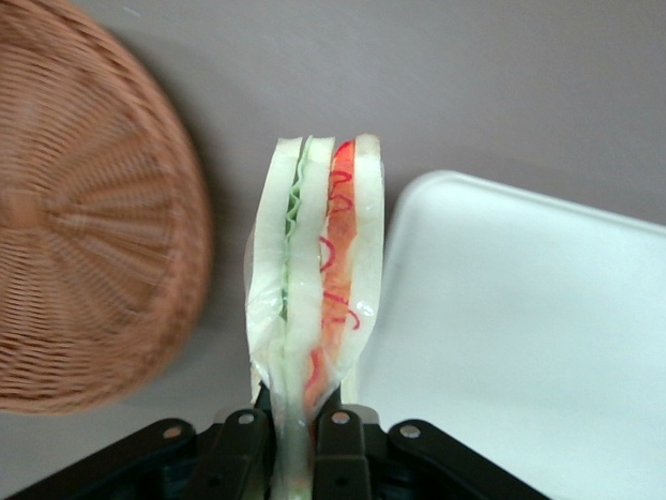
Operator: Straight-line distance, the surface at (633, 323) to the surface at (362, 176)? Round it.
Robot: 11 inches
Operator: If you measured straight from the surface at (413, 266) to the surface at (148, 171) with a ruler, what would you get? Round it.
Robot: 8 inches
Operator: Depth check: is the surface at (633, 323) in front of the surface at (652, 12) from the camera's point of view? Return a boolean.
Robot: false
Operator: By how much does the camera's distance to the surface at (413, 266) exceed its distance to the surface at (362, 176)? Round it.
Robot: 6 inches
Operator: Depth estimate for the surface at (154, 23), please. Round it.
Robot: 11 inches
